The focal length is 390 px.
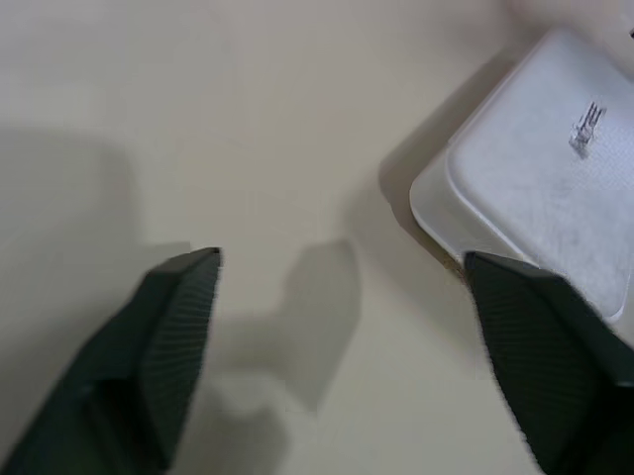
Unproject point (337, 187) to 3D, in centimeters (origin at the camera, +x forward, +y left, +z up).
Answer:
(14.6, -0.8, 1.9)

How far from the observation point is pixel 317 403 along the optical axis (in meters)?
0.113

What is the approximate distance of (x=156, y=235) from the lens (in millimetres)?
113

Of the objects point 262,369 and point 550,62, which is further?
point 550,62

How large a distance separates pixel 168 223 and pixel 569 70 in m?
0.183

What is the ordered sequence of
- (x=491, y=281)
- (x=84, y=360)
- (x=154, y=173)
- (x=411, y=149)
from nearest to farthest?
1. (x=84, y=360)
2. (x=491, y=281)
3. (x=154, y=173)
4. (x=411, y=149)

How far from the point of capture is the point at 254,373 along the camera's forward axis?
109mm

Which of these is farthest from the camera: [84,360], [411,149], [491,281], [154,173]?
[411,149]

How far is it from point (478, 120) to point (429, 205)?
0.038 m

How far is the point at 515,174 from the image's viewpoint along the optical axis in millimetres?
133

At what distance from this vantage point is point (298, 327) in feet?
0.393

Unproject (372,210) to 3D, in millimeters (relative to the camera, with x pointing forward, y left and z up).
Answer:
(148, -21, 11)

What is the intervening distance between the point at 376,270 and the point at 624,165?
0.116 m

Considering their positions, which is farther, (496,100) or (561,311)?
(496,100)

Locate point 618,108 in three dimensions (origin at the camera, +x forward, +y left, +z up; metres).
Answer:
(0.176, -0.138, 0.060)

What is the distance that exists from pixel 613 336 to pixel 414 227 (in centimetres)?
9.3

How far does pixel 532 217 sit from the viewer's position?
0.128 metres

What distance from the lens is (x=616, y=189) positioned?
5.91 inches

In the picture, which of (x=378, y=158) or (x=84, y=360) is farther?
(x=378, y=158)

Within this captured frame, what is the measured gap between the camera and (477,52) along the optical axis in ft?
0.703

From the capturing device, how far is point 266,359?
4.41 inches

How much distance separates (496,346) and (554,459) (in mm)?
23

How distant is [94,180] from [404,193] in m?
0.109
